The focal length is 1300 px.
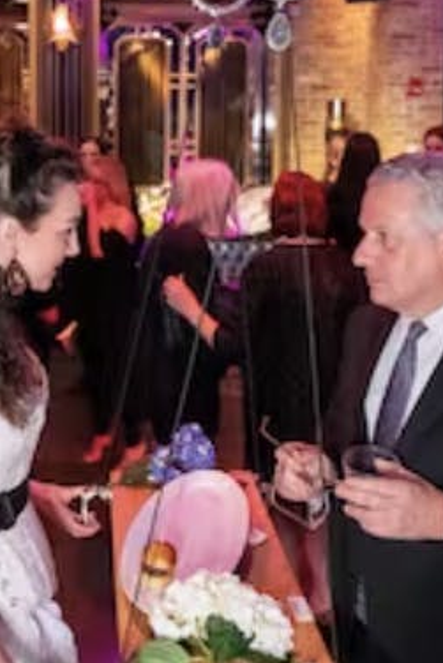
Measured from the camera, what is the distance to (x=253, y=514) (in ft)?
11.1

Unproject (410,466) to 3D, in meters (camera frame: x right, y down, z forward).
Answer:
(0.33, 0.24, 2.33)

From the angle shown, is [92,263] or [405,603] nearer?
[405,603]

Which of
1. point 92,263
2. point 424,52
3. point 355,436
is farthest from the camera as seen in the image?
point 424,52

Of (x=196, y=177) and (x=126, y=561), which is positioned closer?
(x=126, y=561)

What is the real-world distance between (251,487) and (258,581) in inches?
25.2

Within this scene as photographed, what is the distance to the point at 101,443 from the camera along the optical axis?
21.8ft

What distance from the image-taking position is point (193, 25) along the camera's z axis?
37.0 feet

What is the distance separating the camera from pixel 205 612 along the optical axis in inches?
98.7

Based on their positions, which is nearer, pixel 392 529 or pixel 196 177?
pixel 392 529

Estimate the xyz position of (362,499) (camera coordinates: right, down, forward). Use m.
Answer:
(0.22, 0.27, 2.09)

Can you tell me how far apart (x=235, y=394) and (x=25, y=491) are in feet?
20.0

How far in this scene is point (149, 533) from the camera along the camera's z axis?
9.52ft

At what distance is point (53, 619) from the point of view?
2310mm

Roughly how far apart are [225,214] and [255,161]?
684 centimetres

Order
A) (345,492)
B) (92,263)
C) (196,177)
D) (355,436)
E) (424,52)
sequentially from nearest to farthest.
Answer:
(345,492), (355,436), (196,177), (92,263), (424,52)

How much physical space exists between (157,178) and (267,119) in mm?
1138

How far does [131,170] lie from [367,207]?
916 centimetres

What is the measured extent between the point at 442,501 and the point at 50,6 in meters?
9.40

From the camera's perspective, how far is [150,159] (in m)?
11.5

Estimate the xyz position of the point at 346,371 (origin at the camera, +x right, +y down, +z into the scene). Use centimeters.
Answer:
(26, 8, 271)

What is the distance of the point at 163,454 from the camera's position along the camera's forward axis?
3533mm

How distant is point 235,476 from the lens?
12.2 feet
